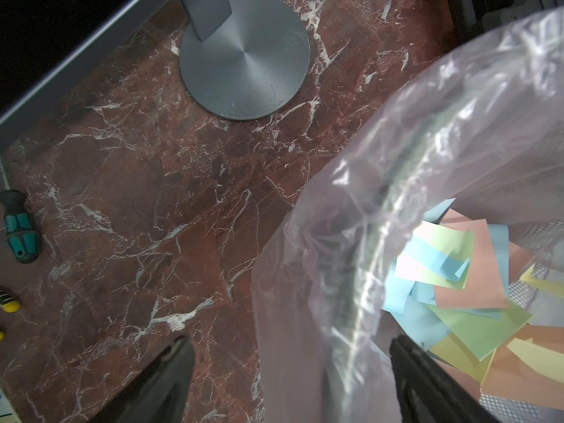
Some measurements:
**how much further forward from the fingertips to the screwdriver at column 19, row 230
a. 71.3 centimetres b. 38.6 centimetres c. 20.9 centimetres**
c. 20.9 centimetres

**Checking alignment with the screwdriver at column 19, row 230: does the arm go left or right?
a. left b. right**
a. left

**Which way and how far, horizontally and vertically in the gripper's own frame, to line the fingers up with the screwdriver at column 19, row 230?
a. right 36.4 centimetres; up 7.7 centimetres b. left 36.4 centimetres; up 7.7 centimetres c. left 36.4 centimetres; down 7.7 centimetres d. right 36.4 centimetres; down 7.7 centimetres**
c. left 36.4 centimetres; down 7.7 centimetres

